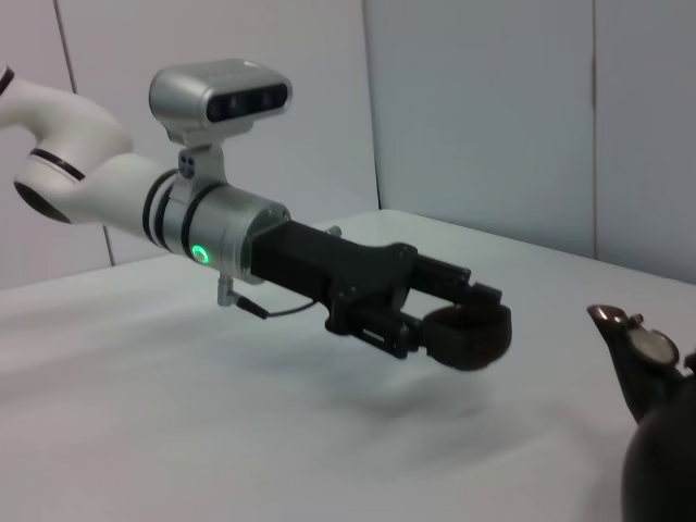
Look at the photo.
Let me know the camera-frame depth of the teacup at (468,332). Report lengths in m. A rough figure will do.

The teacup at (468,332) sits about 0.37 m away.

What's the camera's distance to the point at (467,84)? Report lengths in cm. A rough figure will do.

80 cm.

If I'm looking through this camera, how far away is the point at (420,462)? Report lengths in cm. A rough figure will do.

The point at (420,462) sits about 37 cm away.

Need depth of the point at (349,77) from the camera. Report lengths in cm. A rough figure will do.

95 cm from the camera.

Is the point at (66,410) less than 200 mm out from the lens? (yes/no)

no

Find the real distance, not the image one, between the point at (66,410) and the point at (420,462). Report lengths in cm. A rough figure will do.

Best guess: 26 cm.

